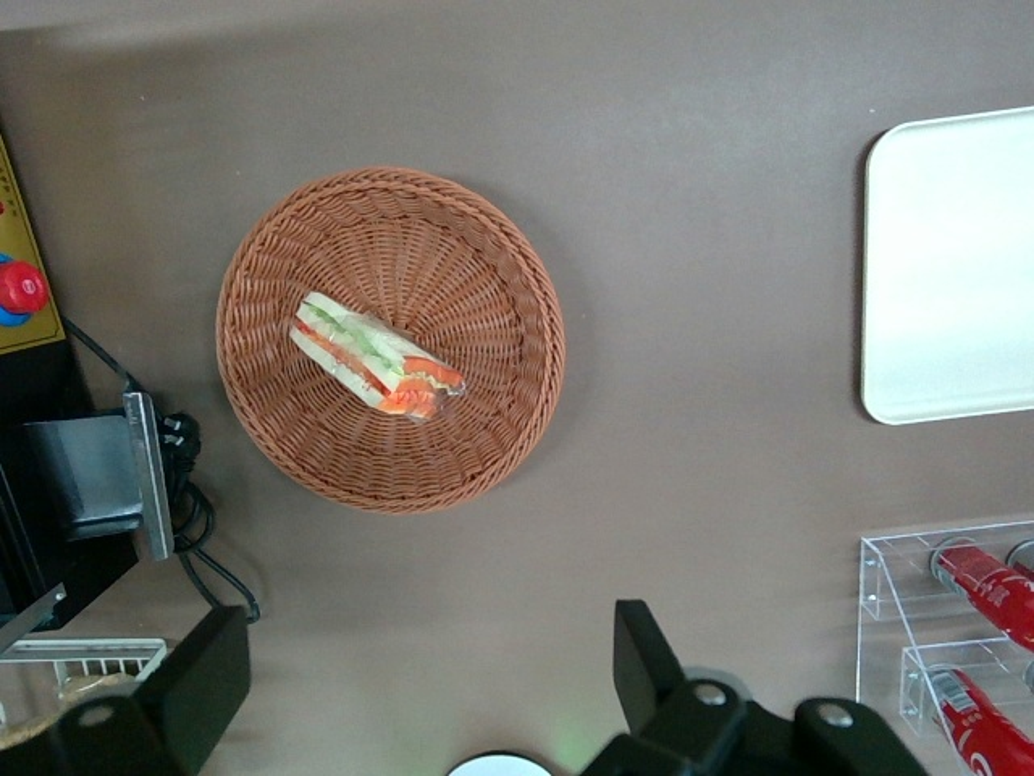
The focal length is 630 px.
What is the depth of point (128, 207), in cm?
54.2
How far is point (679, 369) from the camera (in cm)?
57.8
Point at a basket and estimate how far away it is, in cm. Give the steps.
Location: (485, 259)
Opposite edges: (215, 341), (564, 341)
Size in pixels = 564 − 215 = 349 px
Real size ≈ 29.1 cm
Distance from the camera = focal length × real size / size in pixels = 630 × 29.1 / 349 = 52.5 cm
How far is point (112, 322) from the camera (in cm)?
56.8
